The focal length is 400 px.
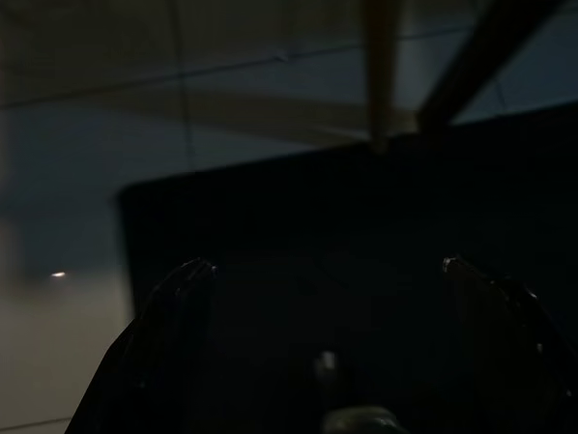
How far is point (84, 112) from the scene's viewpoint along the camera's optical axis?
78.8 centimetres

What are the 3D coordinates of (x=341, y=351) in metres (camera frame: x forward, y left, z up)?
(0.646, -0.086, -0.220)

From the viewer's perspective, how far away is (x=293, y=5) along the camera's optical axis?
0.806 metres

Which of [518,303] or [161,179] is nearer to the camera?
[518,303]

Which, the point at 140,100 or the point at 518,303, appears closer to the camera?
the point at 518,303

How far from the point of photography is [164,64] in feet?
2.601

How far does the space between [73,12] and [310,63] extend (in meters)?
0.514

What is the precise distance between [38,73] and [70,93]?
0.084m

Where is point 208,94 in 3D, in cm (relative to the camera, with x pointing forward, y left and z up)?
(77.1, 15.7, 23.9)

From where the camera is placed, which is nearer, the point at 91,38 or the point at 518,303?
the point at 518,303

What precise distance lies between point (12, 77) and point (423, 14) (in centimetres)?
84.3

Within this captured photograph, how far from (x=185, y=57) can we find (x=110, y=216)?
34.6cm

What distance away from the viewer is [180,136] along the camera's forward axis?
2.471 ft

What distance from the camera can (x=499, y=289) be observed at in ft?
0.277

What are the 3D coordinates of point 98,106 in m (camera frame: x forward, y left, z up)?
(0.788, 0.380, 0.220)

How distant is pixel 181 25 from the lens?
80.8 cm

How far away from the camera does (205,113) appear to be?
761 mm

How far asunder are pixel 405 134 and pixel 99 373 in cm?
72.1

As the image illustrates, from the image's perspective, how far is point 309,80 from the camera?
0.766m

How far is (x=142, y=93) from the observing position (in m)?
0.784

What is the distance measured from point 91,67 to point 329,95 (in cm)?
48.7
